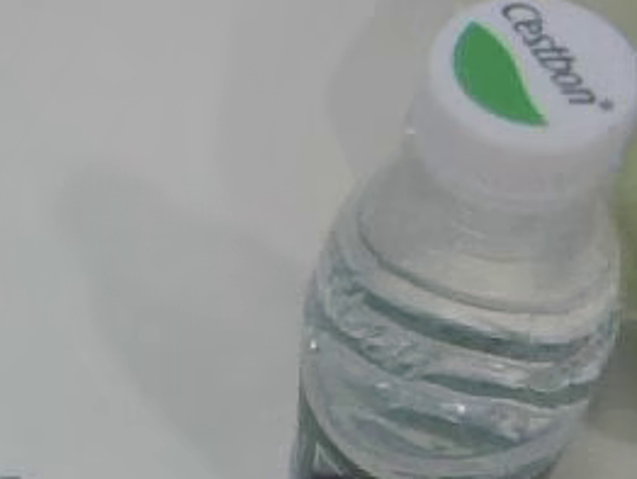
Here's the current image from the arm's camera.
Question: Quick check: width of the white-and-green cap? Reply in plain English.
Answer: My estimate is 29 millimetres.

